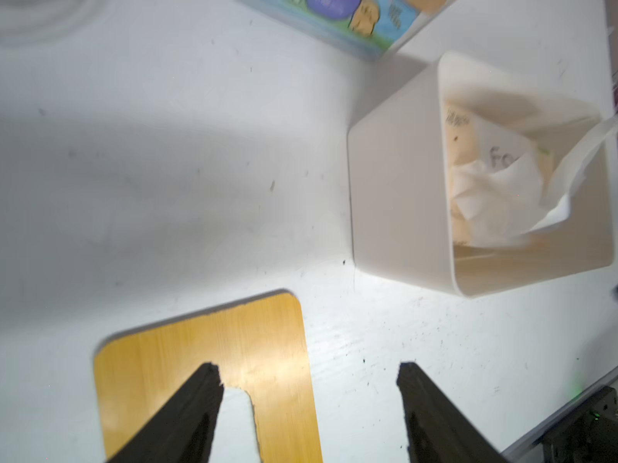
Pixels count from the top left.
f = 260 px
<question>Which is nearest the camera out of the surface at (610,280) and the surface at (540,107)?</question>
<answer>surface at (540,107)</answer>
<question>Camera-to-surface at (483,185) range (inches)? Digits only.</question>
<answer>6.7</answer>
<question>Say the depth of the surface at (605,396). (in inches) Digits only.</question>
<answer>15.6</answer>
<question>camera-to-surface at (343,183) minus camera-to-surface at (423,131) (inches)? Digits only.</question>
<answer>3.0</answer>
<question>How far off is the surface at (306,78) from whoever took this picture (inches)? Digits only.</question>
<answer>8.3</answer>
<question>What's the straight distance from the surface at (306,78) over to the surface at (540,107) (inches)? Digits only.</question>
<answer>7.4</answer>
